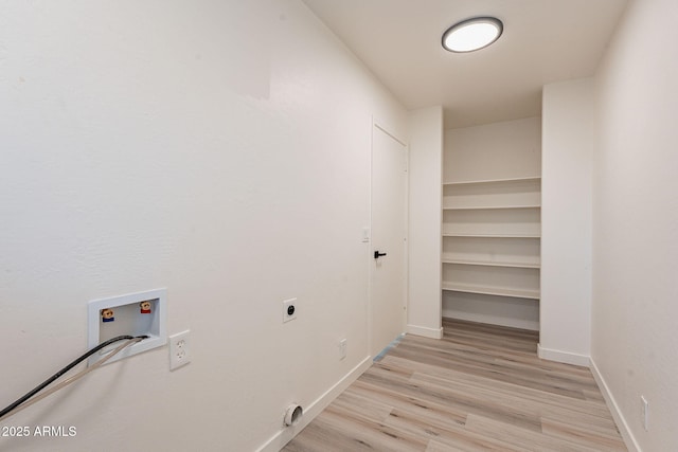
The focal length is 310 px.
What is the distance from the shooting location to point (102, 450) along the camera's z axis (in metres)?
0.96

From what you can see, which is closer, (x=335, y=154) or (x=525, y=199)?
(x=335, y=154)

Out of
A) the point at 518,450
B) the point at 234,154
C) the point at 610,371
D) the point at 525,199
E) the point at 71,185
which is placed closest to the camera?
the point at 71,185

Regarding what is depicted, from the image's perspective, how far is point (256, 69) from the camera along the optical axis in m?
1.51

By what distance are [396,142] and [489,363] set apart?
226cm

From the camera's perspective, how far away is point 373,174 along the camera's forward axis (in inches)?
106

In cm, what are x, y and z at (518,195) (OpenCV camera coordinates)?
(218, -37, 376)

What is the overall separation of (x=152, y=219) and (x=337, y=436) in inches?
62.1

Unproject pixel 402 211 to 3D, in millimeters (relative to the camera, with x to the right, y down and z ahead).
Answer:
(685, -161, 3373)

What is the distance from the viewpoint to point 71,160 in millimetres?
901

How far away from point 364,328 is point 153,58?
2284 millimetres

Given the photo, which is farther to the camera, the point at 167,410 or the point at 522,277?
the point at 522,277

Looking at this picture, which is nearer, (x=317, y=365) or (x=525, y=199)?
(x=317, y=365)

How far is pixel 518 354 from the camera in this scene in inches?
118

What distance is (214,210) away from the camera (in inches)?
51.9

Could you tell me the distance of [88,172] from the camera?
94cm

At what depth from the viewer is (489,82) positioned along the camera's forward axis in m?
2.79

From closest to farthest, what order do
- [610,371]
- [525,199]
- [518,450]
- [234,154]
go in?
[234,154]
[518,450]
[610,371]
[525,199]

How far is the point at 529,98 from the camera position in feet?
10.4

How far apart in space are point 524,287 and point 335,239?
2827mm

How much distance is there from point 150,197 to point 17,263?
1.27 feet

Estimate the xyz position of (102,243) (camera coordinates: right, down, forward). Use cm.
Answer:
(-74, 6, 97)

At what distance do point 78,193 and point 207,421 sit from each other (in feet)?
3.32
